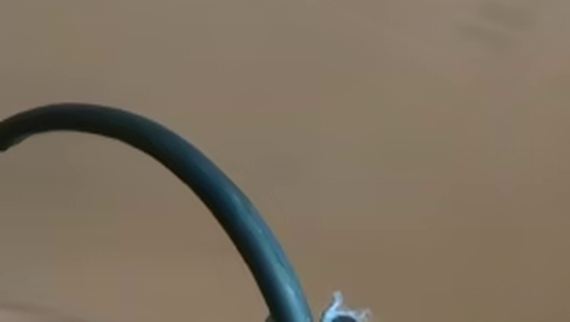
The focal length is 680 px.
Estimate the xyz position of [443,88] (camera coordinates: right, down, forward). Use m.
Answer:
(0.142, -0.065, 0.599)

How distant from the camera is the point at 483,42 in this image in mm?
567

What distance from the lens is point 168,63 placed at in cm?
55.0

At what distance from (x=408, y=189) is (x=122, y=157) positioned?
0.923 ft

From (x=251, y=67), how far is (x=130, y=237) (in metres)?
0.236

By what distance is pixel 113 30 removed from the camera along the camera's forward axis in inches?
20.54

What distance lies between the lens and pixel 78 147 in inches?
23.63

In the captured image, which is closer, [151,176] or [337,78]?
[337,78]

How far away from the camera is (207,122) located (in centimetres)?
59.7

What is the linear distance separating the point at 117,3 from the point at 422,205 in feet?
1.231

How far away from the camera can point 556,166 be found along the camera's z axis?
0.689 meters

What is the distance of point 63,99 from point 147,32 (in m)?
0.095

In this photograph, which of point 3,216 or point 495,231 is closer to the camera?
point 3,216

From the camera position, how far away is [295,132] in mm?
617

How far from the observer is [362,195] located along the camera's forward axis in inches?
27.07

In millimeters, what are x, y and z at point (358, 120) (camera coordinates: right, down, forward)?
(67, -38, 615)

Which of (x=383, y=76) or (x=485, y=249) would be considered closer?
(x=383, y=76)
